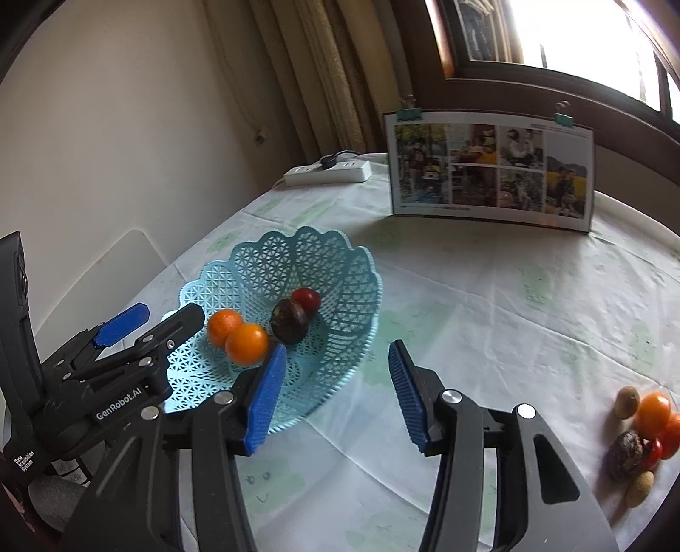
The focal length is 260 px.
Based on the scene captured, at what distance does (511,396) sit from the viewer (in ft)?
0.478

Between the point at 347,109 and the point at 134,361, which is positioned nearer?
the point at 134,361

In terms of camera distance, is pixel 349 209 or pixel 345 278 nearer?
pixel 345 278

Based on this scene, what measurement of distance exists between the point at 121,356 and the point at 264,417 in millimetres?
88

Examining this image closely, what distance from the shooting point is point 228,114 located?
2.086 feet

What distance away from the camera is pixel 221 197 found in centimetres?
73.4

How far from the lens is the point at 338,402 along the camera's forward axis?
18.4cm

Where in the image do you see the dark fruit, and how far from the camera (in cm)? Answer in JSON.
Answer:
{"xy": [289, 326], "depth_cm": 21.6}

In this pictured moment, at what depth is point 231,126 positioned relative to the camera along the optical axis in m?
0.663

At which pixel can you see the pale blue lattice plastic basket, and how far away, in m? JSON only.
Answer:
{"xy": [340, 271], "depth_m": 0.243}

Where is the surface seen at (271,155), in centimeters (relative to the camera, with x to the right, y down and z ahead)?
(-22.4, -42.2, 79.0)

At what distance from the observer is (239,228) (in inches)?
17.60

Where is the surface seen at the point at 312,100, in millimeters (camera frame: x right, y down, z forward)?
(-79, -562, 674)

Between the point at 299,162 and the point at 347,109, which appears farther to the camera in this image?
the point at 299,162

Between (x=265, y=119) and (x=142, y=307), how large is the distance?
0.771 metres

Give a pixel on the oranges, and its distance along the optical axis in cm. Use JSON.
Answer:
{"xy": [237, 337], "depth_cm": 20.8}

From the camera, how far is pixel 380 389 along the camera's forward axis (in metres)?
0.183

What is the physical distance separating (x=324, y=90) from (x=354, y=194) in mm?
474

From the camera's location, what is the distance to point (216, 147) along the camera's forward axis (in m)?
0.661

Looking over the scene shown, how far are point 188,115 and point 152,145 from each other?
13.7 cm
